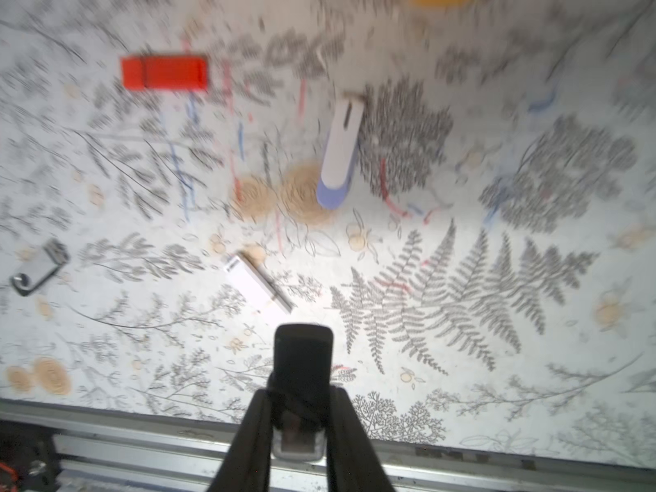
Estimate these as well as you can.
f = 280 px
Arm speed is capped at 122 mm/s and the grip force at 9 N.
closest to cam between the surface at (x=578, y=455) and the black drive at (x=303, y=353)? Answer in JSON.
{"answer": "black drive at (x=303, y=353)"}
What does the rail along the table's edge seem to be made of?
It seems to be made of metal.
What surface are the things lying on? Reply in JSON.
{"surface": "white tabletop with a grey leaf and fern pattern"}
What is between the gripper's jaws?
a black object with a lighter end
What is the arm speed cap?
The arm speed is capped at 122 mm/s.
